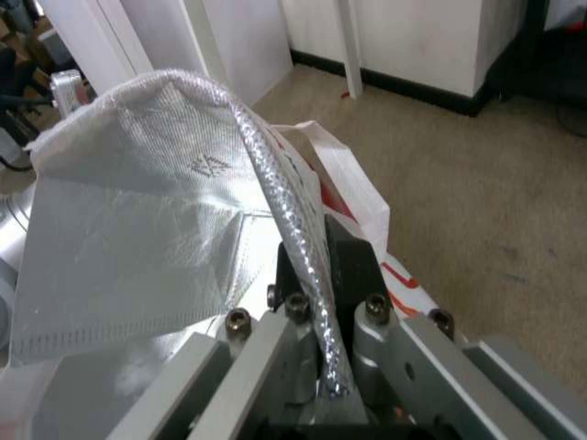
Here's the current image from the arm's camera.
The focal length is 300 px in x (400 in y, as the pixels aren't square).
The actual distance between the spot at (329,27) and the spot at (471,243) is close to 87 centimeters.
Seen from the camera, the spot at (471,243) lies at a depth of 72 centimeters.
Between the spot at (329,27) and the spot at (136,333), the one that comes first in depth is the spot at (136,333).
